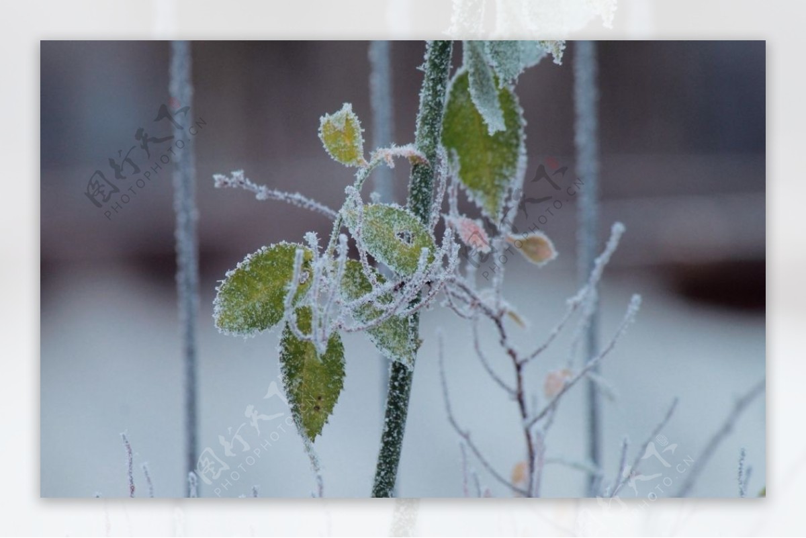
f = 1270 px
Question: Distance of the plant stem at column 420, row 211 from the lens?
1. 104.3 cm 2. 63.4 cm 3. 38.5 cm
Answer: 3. 38.5 cm

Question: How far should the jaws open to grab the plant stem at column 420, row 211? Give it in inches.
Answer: 0.3 in.

